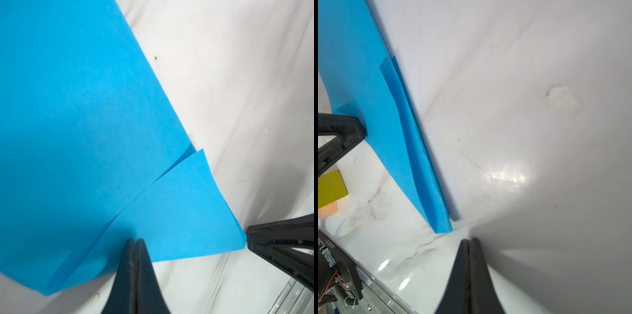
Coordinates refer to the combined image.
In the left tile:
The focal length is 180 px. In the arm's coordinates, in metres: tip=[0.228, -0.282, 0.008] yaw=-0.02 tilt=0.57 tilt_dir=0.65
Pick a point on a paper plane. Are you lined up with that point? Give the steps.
Paper plane: at (18, 130)
Where the gripper would land: (130, 247)
Error right in the picture ≈ -0.046 m
Error up in the picture ≈ 0.059 m
Picture right, in the arm's axes = (cos(yaw), sin(yaw)) = (cos(-0.02), sin(-0.02)) = (1.000, -0.020)
Picture up, in the arm's axes = (-sin(yaw), cos(yaw)) = (0.020, 1.000)
Move = error right * picture right + error up * picture up = -0.046 * (1.000, -0.020) + 0.059 * (0.020, 1.000) = (-0.045, 0.060) m
New position = tip + move = (0.228, -0.282) + (-0.045, 0.060) = (0.183, -0.222) m
Length of the move = sqrt((-0.045)^2 + 0.060^2) = 0.075 m
Lined up (within 0.02 m)? 0.075 >= 0.02, so no
